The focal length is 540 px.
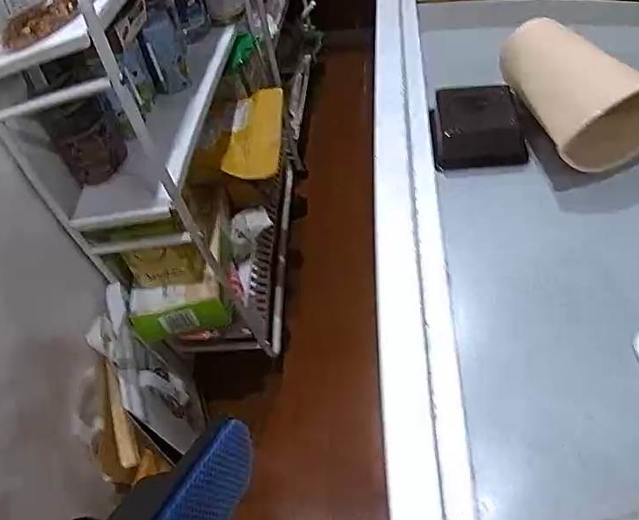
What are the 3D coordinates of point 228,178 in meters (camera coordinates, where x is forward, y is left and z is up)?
(0.910, 0.160, 0.138)

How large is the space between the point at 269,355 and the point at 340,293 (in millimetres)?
222

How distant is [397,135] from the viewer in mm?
287

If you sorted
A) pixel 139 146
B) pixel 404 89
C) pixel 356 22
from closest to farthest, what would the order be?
1. pixel 404 89
2. pixel 139 146
3. pixel 356 22

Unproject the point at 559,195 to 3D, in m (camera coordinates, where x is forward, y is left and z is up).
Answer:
(0.263, -0.126, 0.035)

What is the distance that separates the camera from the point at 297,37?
1354mm

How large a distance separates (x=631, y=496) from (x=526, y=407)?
2.30 inches

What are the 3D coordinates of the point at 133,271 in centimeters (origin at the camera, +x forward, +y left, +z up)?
(76.6, 27.9, -1.5)

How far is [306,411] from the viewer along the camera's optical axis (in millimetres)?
971

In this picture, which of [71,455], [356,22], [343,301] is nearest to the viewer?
[71,455]

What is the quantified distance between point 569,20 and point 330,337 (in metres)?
0.79

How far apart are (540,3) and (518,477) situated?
375 mm

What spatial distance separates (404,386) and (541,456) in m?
0.06

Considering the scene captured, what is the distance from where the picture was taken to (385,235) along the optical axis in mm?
249

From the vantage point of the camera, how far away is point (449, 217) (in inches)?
10.62

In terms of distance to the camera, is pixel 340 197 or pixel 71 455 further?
pixel 340 197

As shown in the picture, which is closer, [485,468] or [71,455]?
[485,468]

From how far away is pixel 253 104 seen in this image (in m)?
0.94

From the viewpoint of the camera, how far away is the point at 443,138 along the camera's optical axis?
279 millimetres

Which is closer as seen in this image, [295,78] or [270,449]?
[270,449]

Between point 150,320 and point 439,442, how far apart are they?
64.8 cm

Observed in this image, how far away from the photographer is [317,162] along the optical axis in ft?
4.39

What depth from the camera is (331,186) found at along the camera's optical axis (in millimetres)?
1282
